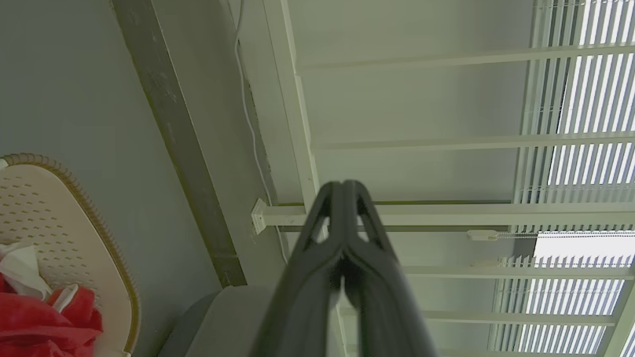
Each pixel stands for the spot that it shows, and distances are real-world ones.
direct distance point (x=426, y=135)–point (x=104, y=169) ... 32 in
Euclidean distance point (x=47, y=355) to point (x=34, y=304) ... 2 in
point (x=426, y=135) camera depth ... 43 in
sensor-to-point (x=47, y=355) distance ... 15 in
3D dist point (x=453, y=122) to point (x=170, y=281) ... 32 in
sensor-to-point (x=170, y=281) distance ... 31 in
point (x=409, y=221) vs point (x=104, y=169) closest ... Point (x=104, y=169)
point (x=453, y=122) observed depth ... 42 in
